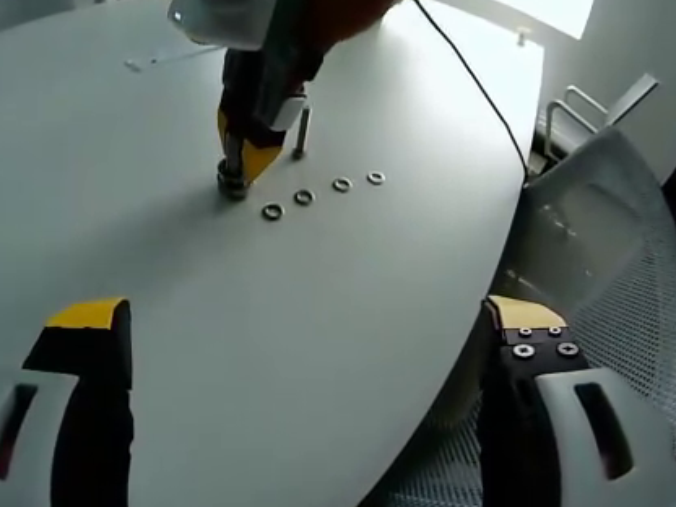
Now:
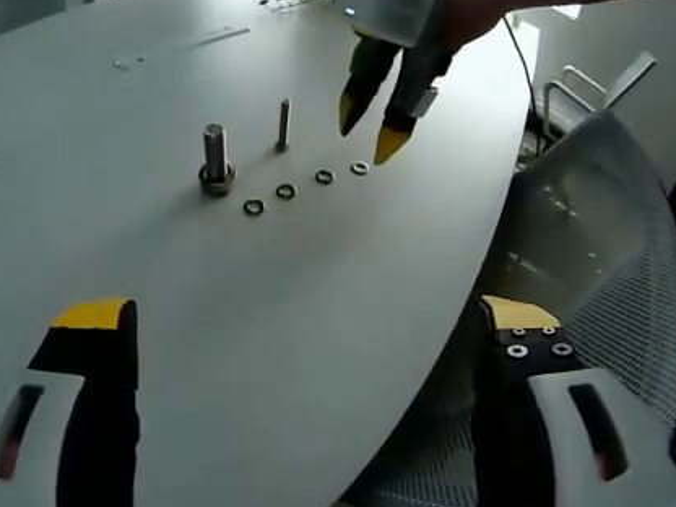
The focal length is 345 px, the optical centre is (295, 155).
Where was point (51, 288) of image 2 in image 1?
[55, 286]
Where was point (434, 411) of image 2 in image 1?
[450, 420]
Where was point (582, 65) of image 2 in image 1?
[584, 86]
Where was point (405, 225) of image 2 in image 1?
[419, 235]
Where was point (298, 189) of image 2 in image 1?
[315, 196]
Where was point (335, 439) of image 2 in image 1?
[352, 448]
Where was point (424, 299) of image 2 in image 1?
[439, 309]
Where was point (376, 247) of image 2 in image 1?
[391, 256]
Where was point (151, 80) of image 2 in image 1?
[163, 81]
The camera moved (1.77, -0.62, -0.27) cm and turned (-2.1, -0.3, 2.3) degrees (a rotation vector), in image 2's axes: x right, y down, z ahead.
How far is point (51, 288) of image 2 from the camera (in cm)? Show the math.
Match in image 1: (55, 286)
Lens distortion: too large to triangulate
Depth ≈ 21.4 cm
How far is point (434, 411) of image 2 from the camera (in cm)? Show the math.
Match in image 1: (450, 420)
Lens distortion: too large to triangulate
Depth ≈ 17.3 cm
